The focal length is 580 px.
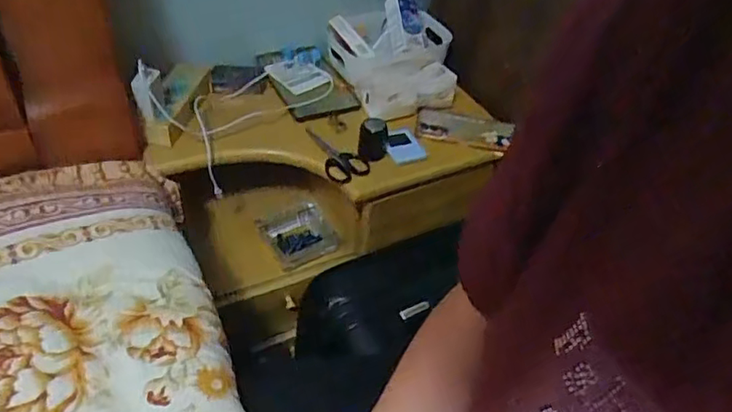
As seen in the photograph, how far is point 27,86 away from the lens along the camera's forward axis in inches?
27.58

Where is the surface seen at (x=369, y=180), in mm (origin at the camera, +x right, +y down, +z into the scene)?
(5, -37, 831)

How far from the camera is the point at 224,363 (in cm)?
57.6

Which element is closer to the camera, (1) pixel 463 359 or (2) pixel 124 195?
(1) pixel 463 359

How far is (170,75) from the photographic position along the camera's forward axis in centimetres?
89.9

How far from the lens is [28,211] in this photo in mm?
649

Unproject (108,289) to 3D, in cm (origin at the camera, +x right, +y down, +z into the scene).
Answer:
(-27.3, 8.9, 61.2)

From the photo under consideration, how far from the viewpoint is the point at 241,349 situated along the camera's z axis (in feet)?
3.078

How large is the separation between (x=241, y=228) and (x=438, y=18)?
506 mm

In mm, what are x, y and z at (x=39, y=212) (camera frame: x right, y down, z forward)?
(-369, 8, 652)

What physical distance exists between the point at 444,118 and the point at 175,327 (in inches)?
21.67

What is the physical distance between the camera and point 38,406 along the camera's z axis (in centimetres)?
51.4

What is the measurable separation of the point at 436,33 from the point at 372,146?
307mm

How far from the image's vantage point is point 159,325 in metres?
0.588

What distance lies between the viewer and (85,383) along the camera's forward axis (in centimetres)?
53.5

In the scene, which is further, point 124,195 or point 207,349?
point 124,195

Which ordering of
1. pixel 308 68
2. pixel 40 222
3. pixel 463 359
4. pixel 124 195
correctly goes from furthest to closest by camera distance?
1. pixel 308 68
2. pixel 124 195
3. pixel 40 222
4. pixel 463 359

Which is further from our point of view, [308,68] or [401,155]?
[308,68]

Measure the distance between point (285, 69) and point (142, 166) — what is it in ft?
1.088

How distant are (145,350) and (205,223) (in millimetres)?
409

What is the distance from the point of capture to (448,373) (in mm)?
412

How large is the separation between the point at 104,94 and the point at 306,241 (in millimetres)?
361

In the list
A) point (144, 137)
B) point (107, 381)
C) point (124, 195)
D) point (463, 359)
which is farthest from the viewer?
point (144, 137)
